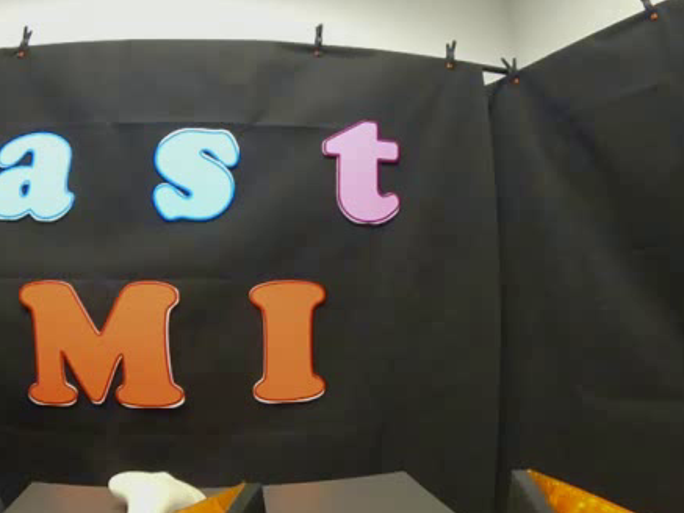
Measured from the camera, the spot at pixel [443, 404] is 131 centimetres away.
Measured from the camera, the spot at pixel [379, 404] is 127 centimetres away.
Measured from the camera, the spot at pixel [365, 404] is 127 centimetres away.
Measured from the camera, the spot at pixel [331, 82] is 131 centimetres away.
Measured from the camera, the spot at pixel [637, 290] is 101 centimetres away.
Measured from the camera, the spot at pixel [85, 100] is 111 centimetres away.
